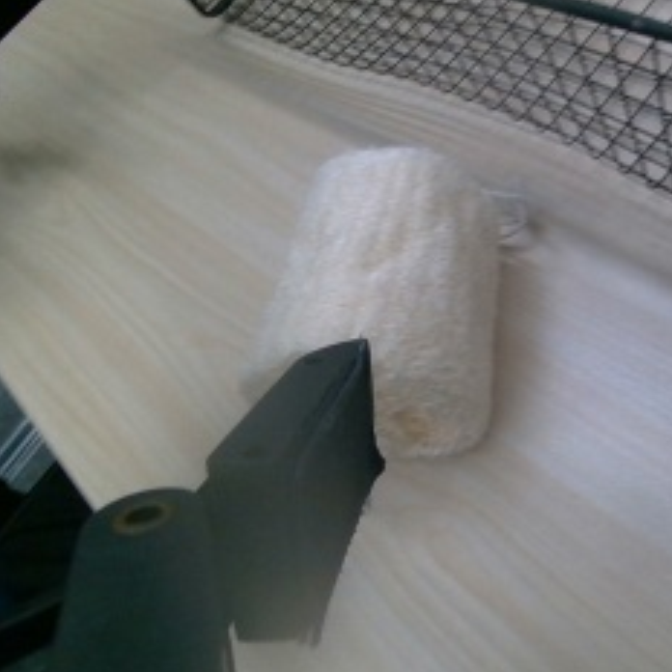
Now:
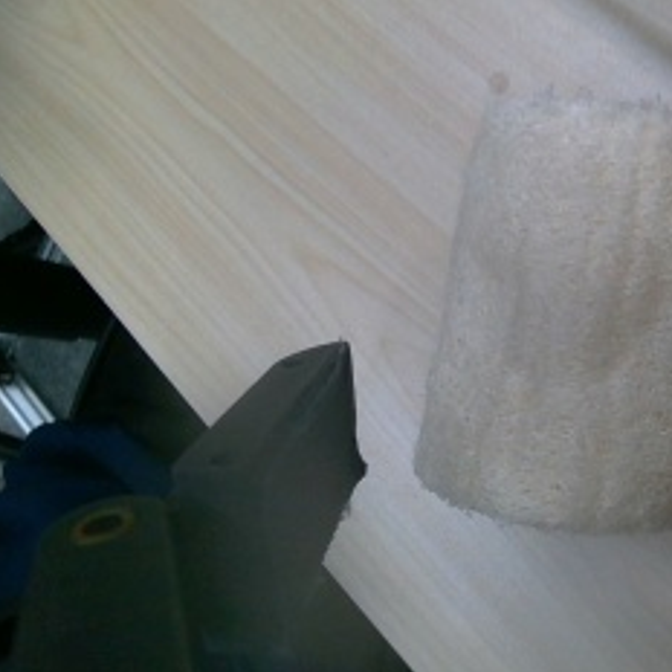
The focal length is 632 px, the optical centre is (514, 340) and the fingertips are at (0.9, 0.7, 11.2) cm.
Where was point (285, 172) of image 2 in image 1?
[198, 285]
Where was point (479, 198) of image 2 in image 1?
[305, 208]
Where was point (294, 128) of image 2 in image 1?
[211, 256]
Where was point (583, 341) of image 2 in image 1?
[351, 253]
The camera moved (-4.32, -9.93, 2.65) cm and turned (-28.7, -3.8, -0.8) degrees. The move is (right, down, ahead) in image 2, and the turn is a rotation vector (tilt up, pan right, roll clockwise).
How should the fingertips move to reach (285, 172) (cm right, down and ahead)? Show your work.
In image 1: (198, 285)
Lens distortion: small
Without the rotation = (198, 285) rotated by (28.7, 3.8, 0.8) degrees = (198, -78)
Disparity in y = -78 − 172 = -250 px
Pixels from centre = -78 − 340 = -418 px
Depth = (focal length × move down − pixels from centre × move ahead) ÷ disparity = (632 × (-9.93) − (-418) × 2.65) ÷ (-250) = (-6275.76 − (-1107.7)) ÷ (-250) = -5168.06 ÷ (-250) = 20.7 cm
Right of the camera = (x − centre x) × depth ÷ focal length = (285 − 514) × 20.7 ÷ 632 = -7.5 cm
Down from the camera = (y − centre y) × depth ÷ focal length = (172 − 340) × 20.7 ÷ 632 = -5.5 cm
Offset = (right, down, depth) − fingertips = (-7.5, -5.5, 20.7) − (0.9, 0.7, 11.2) = (-8.4, -6.2, 9.5) cm
Between the fingers? no
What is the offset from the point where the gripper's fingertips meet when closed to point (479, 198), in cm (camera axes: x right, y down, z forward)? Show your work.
In image 1: (305, 208)
Lens distortion: small
Without the rotation = (305, 208) rotated by (28.7, 3.8, 0.8) degrees = (304, -195)
Disparity in y = -195 − 198 = -393 px
Pixels from centre = -195 − 340 = -535 px
Depth = (focal length × move down − pixels from centre × move ahead) ÷ disparity = (632 × (-9.93) − (-535) × 2.65) ÷ (-393) = (-6275.76 − (-1417.75)) ÷ (-393) = -4858.01 ÷ (-393) = 12.4 cm
Right of the camera = (x − centre x) × depth ÷ focal length = (479 − 514) × 12.4 ÷ 632 = -0.7 cm
Down from the camera = (y − centre y) × depth ÷ focal length = (198 − 340) × 12.4 ÷ 632 = -2.8 cm
Offset = (right, down, depth) − fingertips = (-0.7, -2.8, 12.4) − (0.9, 0.7, 11.2) = (-1.6, -3.5, 1.2) cm
Between the fingers? no
